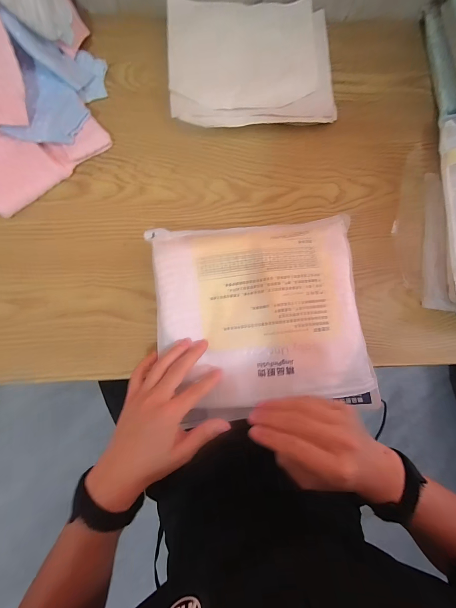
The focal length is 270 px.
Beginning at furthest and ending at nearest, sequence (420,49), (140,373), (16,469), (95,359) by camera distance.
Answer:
(16,469), (420,49), (95,359), (140,373)

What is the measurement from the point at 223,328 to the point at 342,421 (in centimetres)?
16.7

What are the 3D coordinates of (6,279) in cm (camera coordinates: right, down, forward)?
(-31.1, -3.4, 37.9)

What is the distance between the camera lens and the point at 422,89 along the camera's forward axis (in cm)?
46.2

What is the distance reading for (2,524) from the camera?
1104 millimetres

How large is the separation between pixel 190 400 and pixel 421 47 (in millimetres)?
708

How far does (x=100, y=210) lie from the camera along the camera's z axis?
392 mm

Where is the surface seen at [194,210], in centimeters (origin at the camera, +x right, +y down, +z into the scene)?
(-5.1, -14.2, 41.0)

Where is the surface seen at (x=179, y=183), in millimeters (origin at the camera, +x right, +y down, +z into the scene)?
(-75, -185, 415)

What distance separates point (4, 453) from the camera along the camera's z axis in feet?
3.68

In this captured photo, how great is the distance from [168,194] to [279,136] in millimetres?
203

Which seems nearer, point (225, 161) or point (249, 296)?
point (249, 296)

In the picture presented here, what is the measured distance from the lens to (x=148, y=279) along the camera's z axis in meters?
0.39

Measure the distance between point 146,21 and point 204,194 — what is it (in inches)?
13.39

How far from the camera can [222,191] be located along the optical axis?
418 millimetres

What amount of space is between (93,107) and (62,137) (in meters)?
0.08

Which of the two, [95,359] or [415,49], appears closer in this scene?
[95,359]

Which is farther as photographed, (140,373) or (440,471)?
(440,471)

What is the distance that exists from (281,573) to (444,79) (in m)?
0.84

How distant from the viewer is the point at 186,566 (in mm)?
414

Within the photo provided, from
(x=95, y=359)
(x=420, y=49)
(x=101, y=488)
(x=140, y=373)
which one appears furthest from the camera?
(x=420, y=49)

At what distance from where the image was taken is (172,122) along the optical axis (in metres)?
0.44

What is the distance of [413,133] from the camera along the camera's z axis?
1.421ft
